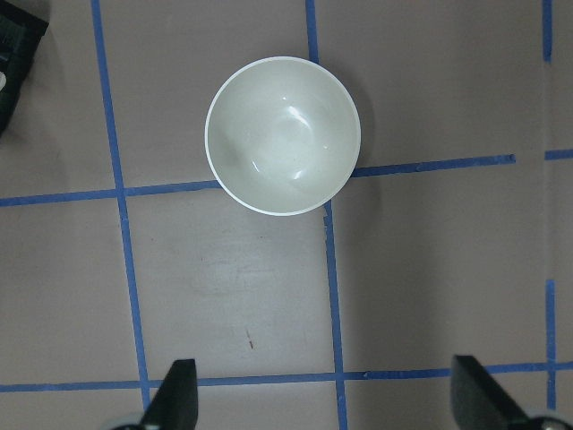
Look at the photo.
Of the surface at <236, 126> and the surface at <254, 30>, the surface at <236, 126> is higher.
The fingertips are 12.5 in off the table.
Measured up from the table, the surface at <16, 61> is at 0.8 in.
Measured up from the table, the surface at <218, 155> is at 2.2 in.
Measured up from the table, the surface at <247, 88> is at 2.0 in.
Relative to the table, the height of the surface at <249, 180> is 0.9 in.
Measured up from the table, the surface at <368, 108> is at 0.0 in.
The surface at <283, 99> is 0.7 in above the table.
